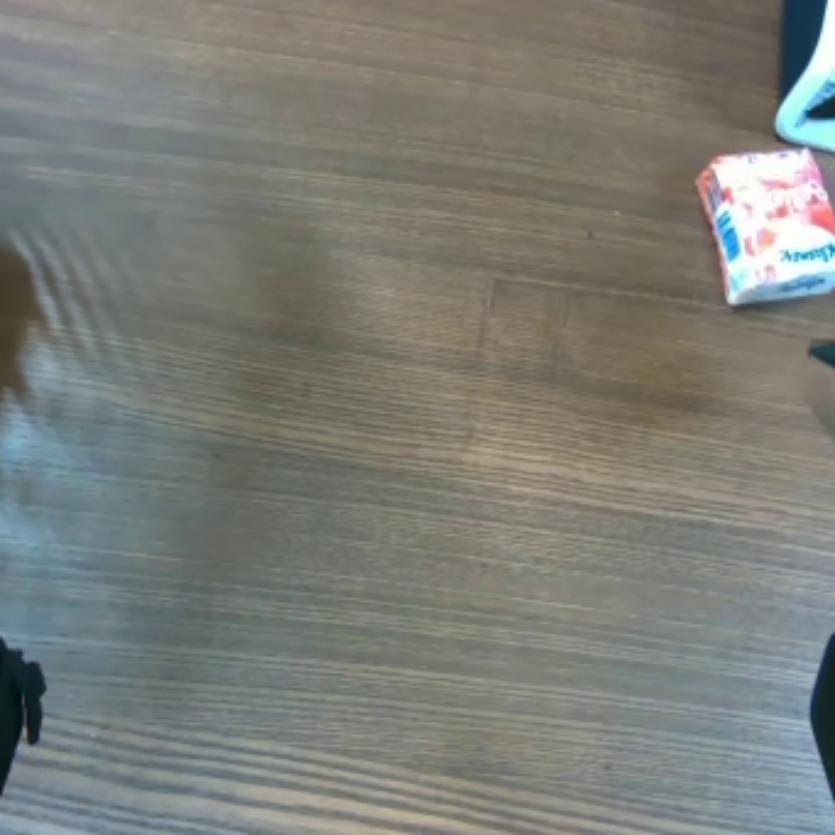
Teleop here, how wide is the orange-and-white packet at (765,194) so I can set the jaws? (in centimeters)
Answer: approx. 5.4 cm
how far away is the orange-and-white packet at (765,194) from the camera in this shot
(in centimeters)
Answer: approx. 38.1 cm
